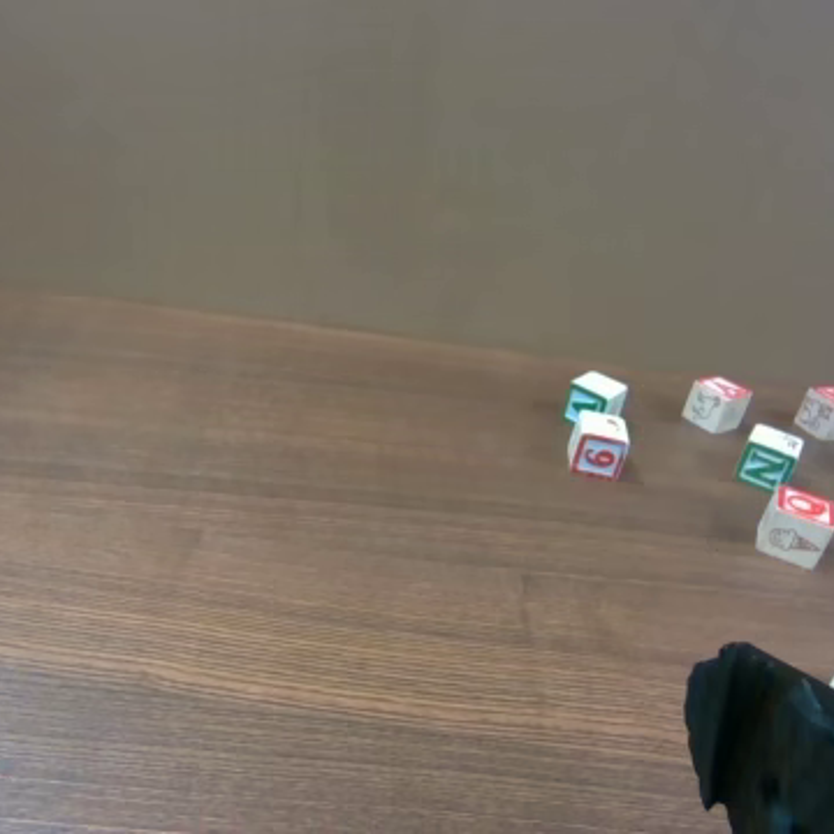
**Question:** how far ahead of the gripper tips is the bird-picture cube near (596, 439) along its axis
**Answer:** 33.8 centimeters or so.

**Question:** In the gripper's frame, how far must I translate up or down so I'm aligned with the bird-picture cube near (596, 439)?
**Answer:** It's 14.2 centimeters down.

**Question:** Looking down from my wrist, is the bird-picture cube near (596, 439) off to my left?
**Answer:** no

